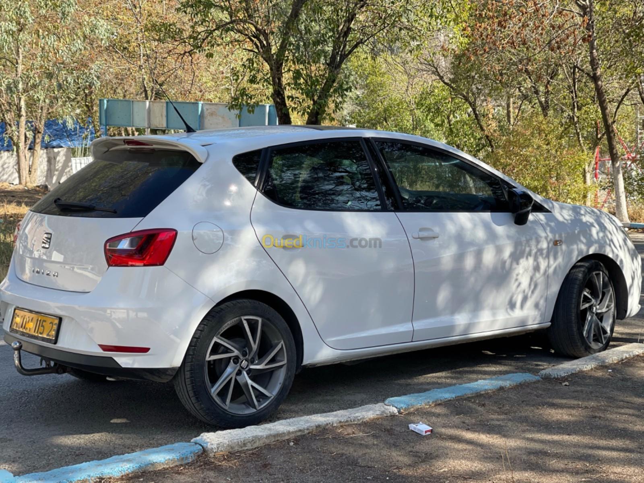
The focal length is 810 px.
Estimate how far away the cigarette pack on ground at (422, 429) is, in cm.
451.6
